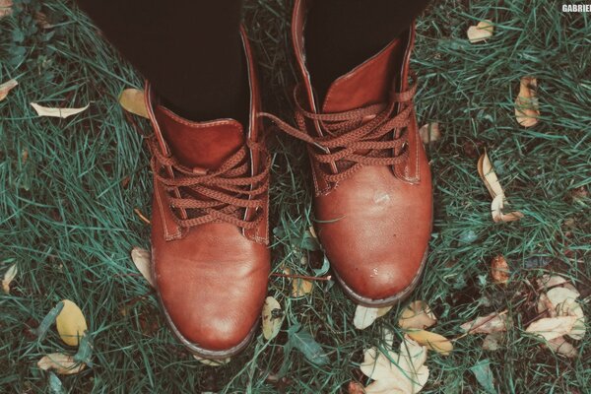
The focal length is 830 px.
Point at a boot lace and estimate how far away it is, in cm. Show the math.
Pixel: (356, 135)
Opposite edges: (261, 115), (409, 123)
Span in pixels = √((409 - 261)² + (123 - 115)²) = 148 px
Real span ≈ 11.9 cm
Distance = focal length · real span / span in pixels = 830 · 11.9 / 148 = 66.7 cm
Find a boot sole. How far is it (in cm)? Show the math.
Pixel: (196, 347)
Opposite edges: (158, 302), (235, 355)
Span in pixels = √((235 - 158)² + (355 - 302)²) = 93 px
Real span ≈ 7.8 cm
Distance = focal length · real span / span in pixels = 830 · 7.8 / 93 = 69.6 cm
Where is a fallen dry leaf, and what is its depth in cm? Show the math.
Pixel: (57, 110)
Opposite edges: (31, 105), (86, 109)
Span in pixels = √((86 - 31)² + (109 - 105)²) = 55 px
Real span ≈ 5.1 cm
Distance = focal length · real span / span in pixels = 830 · 5.1 / 55 = 77.0 cm
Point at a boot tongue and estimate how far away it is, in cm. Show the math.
Pixel: (199, 139)
Opposite edges: (160, 128), (239, 148)
Span in pixels = √((239 - 160)² + (148 - 128)²) = 81 px
Real span ≈ 6.2 cm
Distance = focal length · real span / span in pixels = 830 · 6.2 / 81 = 63.5 cm
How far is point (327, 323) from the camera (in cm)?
72.0
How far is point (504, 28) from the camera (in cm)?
75.9
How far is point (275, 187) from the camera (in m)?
0.741
